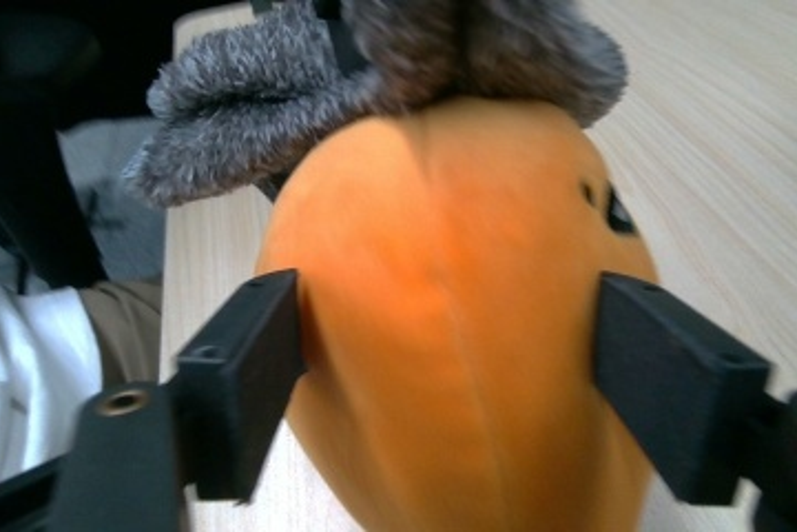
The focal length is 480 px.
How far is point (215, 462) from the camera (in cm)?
6.6
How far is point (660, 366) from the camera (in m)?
0.073
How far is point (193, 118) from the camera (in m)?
0.129
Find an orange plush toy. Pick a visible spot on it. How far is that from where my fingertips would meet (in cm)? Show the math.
Where the fingertips would meet: pixel (436, 294), depth ≈ 11.2 cm
Orange plush toy: pixel (452, 229), depth ≈ 8.3 cm
Ahead = object depth − fingertip depth = 8.3 − 11.2 = -2.9 cm
Right of the fingertips ≈ 0.0 cm
Down from the fingertips ≈ -1.3 cm
Total distance = √(ahead² + right² + down²) = √((-2.9)² + 0.0² + (-1.3)²) = 3.2 cm
